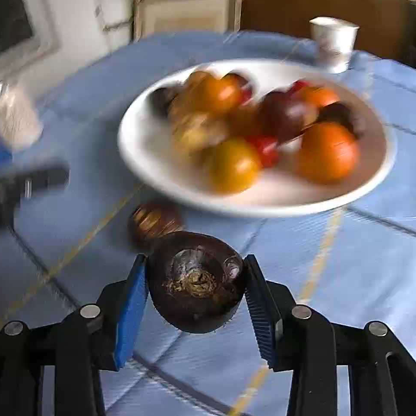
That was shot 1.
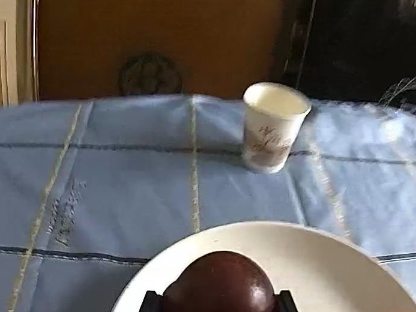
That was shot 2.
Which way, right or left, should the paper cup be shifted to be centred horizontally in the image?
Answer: Left.
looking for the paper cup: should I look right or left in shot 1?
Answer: Right.
